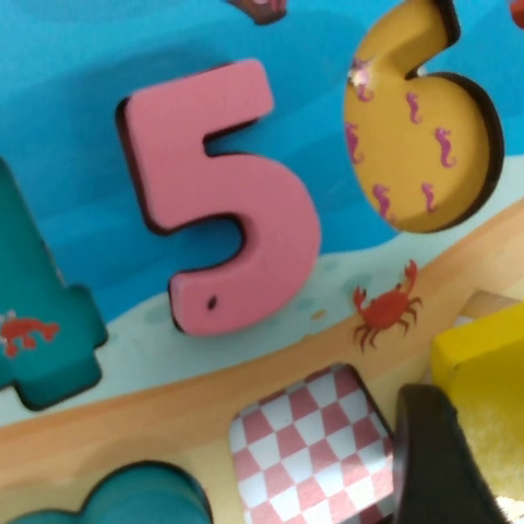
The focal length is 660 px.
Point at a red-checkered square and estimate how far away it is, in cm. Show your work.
Location: (309, 441)
Edge pixels: (239, 492), (382, 422)
Apparent size = √((382 - 239)² + (492 - 422)²) = 159 px
Physical size ≈ 3.1 cm
Distance from the camera = focal length × physical size / apparent size = 660 × 3.1 / 159 = 12.9 cm
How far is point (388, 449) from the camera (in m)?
0.134
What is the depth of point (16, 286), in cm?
10.9
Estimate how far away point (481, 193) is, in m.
0.132
